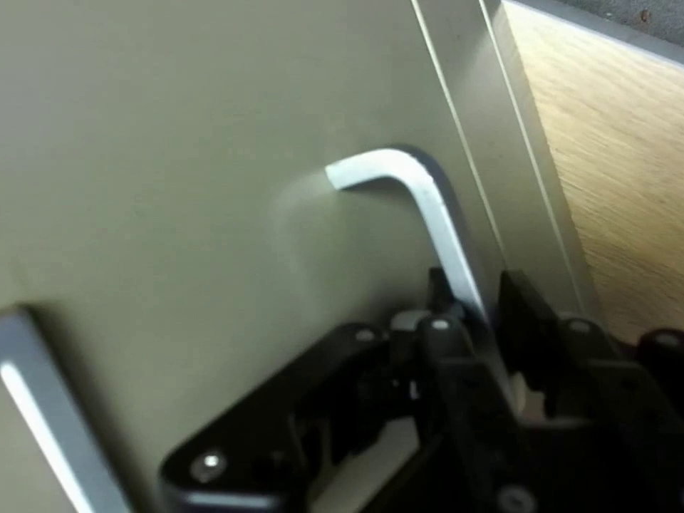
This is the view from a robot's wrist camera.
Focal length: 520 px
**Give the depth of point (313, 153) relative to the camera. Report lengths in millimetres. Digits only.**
164

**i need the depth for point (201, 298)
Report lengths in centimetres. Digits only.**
12.9

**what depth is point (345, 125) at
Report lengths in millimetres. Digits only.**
178

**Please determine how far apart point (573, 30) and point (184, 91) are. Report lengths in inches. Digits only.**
10.5

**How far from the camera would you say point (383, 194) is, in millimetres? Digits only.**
186

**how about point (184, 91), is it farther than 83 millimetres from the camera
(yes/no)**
Yes.

